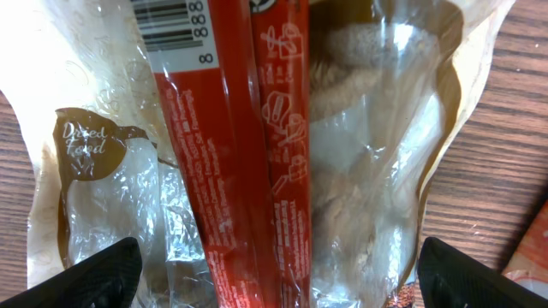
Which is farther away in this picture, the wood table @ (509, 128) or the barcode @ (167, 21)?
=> the wood table
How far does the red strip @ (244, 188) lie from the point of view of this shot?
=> 0.058m
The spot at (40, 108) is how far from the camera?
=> 0.075m
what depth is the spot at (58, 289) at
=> 0.064m
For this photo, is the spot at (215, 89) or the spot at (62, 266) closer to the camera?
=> the spot at (215, 89)
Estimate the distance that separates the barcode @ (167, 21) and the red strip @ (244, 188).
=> 0.034m
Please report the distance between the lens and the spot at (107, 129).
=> 0.075m
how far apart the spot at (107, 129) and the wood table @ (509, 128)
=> 0.125m
